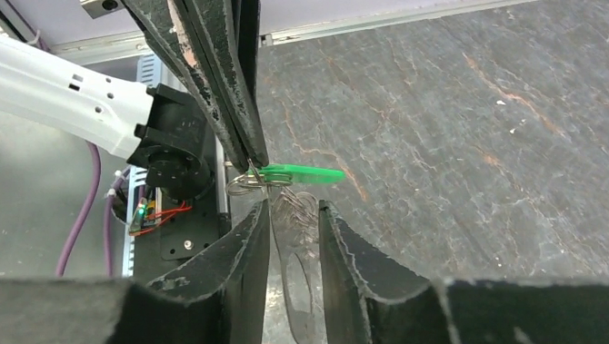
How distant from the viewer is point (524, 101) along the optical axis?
1.755 feet

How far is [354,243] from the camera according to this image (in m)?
0.103

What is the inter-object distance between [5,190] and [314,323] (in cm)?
44.4

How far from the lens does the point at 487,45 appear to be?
1.927 feet

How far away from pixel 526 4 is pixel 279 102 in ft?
1.411

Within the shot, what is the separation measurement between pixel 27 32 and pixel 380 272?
0.721 metres

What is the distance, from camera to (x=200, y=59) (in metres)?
0.118

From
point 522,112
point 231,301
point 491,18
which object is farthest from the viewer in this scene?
point 491,18

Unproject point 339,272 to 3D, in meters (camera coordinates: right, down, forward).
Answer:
(0.008, 0.022, 0.088)

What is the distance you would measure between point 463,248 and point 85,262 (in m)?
0.437

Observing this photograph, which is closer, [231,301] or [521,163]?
[231,301]

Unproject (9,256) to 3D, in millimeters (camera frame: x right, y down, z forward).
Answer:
(-359, 103, 470)

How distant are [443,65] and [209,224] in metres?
0.399

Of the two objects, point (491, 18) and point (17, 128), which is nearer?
point (17, 128)

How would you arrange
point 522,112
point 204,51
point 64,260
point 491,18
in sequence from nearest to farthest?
point 204,51
point 64,260
point 522,112
point 491,18

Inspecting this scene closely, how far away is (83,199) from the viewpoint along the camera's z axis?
1.644ft

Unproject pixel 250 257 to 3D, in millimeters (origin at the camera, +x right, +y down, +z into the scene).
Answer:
(-13, 21, 95)

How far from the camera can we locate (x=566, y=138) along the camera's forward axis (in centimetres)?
50.4

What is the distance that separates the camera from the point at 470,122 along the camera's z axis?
52.4 centimetres

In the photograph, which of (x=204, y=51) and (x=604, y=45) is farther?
(x=604, y=45)

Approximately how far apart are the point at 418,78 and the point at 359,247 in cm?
51.4

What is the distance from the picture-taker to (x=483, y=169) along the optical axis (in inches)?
19.29

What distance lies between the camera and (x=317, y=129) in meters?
0.535
